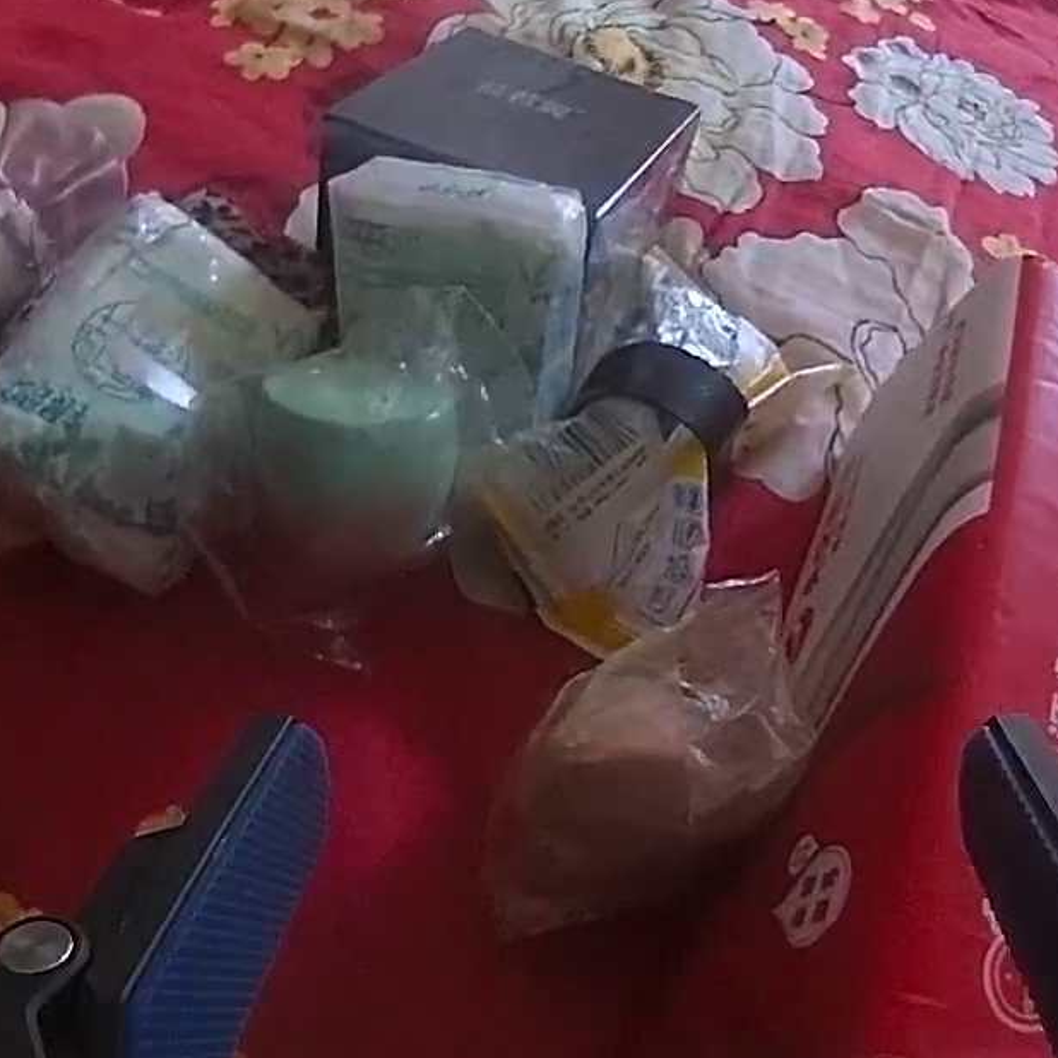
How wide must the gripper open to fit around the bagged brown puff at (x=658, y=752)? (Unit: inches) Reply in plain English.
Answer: Measured across, the bagged brown puff at (x=658, y=752) comes to 1.6 inches.
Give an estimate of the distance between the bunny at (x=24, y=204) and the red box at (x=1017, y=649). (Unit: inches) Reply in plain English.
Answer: Straight-line distance, the bunny at (x=24, y=204) to the red box at (x=1017, y=649): 9.1 inches.
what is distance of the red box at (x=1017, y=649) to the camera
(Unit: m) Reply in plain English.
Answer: The distance between the lens and the red box at (x=1017, y=649) is 0.158 meters.
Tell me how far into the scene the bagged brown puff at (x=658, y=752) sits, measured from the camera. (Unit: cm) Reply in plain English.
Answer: The bagged brown puff at (x=658, y=752) appears at a camera distance of 16.8 centimeters.
